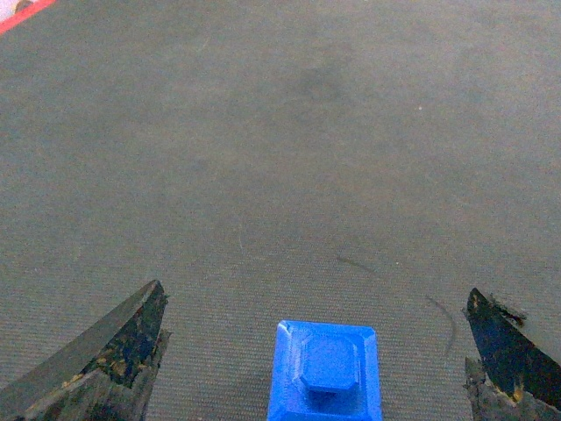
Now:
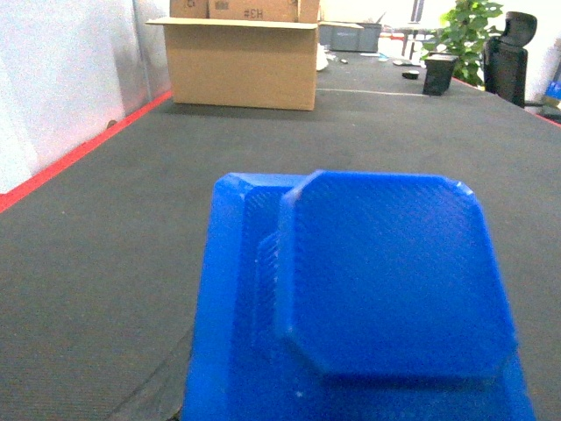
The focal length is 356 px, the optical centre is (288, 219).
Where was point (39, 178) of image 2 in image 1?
out of view
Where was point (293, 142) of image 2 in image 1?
[270, 30]
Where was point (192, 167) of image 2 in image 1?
[110, 77]
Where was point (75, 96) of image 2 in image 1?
out of view
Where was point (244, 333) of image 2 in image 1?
moved
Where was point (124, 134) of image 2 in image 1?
[31, 22]
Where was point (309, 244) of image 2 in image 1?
moved
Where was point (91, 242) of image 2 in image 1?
out of view
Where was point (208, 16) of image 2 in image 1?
out of view
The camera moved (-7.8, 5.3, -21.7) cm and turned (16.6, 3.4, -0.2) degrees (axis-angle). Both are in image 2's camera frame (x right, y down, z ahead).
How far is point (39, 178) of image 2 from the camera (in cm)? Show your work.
Same point in image 1: out of view, so can't triangulate
Estimated depth ≈ 67.9 cm
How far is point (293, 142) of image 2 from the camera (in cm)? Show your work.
Same point in image 1: (270, 30)
Lens distortion: small
Corrected for the turn = (270, 30) rotated by (-16.6, -3.4, 0.2) degrees = (252, 147)
Disparity in x = 252 - 293 = -41 px
Pixels from centre = 252 - 288 = -36 px
Depth = (focal length × move right - pixels from centre × move ahead) / disparity = (356 × (-7.8) - (-36) × (-21.7)) / (-41) = (-2776.8 - 781.2) / (-41) = -3558 / (-41) = 86.8 cm
